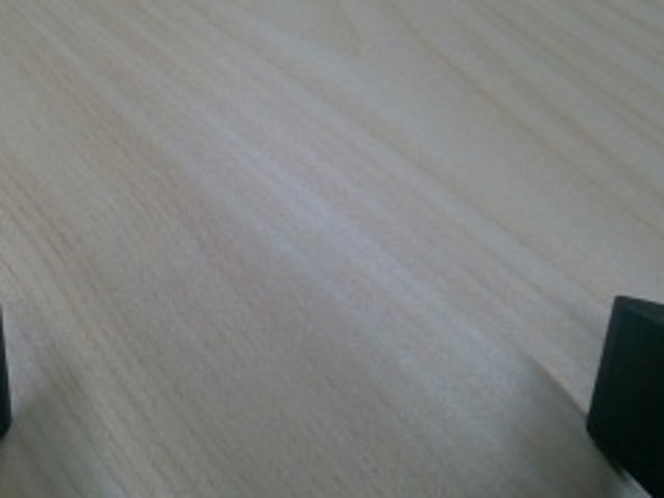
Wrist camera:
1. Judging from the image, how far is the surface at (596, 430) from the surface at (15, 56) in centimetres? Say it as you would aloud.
Thirteen centimetres.
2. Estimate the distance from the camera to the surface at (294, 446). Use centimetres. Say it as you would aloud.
Nine centimetres.
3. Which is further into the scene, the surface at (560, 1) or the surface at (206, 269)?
The surface at (560, 1).
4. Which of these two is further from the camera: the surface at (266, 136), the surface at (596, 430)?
The surface at (266, 136).
